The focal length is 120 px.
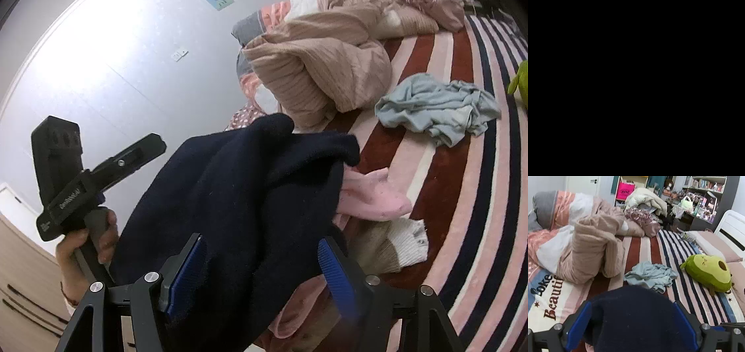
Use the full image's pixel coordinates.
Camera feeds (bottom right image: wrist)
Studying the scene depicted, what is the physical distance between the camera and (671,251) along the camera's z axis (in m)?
0.978

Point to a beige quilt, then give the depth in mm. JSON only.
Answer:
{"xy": [593, 249], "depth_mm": 358}

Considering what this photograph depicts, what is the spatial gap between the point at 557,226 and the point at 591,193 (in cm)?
246.3

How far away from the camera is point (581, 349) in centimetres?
28.2

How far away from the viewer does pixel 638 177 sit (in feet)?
7.206

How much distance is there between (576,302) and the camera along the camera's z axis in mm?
409

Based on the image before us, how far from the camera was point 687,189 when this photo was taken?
87.59 inches

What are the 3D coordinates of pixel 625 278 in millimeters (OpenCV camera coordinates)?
(-51, 69, 548)

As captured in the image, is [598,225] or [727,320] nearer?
[598,225]

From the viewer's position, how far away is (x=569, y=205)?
26.40 inches

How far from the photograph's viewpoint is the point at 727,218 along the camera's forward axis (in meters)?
1.244

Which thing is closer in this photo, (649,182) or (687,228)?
(687,228)

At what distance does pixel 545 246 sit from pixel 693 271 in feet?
2.814

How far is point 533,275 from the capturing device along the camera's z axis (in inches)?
17.01

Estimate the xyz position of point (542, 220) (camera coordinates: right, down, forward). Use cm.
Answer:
(-61.1, -29.8, 57.9)

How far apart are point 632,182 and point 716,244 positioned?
220.8 centimetres

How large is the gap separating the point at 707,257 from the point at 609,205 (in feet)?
2.784

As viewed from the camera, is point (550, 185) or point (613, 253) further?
point (550, 185)
